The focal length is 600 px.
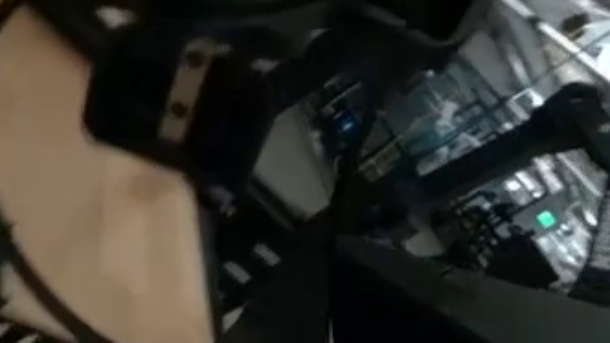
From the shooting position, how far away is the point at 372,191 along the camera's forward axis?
748 mm

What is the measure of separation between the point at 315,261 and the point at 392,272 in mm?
17

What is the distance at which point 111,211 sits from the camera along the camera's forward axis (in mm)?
431

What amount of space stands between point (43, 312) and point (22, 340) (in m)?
0.069

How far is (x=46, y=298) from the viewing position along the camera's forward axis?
0.317m

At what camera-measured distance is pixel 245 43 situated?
6.62 inches

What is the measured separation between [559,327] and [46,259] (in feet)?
1.078

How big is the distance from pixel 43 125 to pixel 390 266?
387 mm

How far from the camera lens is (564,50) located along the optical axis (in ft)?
13.784

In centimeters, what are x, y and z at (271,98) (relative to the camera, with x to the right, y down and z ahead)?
(-1.2, -2.5, 20.5)

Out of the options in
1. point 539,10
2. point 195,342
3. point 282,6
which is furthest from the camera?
point 539,10

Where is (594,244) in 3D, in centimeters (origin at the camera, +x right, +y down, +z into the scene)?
(30.4, 7.7, 64.1)

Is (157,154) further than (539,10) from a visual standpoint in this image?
No

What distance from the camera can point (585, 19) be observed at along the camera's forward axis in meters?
4.174

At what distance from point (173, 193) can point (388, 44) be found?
1.255 feet

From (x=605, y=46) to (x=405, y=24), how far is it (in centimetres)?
447.4

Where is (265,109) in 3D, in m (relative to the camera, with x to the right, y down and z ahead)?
(-0.014, -0.022, 0.206)

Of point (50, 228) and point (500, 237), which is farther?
point (500, 237)

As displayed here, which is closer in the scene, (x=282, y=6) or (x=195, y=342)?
(x=282, y=6)

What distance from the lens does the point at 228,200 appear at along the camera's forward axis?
0.688m

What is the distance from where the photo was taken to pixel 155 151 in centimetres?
20.6

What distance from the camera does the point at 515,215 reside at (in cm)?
441.3

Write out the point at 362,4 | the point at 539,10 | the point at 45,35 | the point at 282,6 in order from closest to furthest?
the point at 282,6, the point at 362,4, the point at 45,35, the point at 539,10
